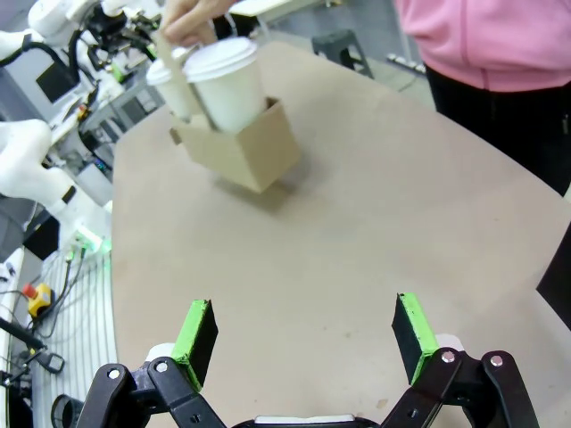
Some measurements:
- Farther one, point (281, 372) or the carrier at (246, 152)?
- The carrier at (246, 152)
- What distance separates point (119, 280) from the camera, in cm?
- Approx. 50.0cm
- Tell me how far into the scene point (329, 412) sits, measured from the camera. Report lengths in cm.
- Approx. 26.6cm
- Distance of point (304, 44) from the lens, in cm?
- Approx. 312.6cm
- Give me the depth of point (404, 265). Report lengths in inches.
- Approx. 13.1in
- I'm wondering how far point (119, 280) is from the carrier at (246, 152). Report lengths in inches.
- Approx. 12.8in
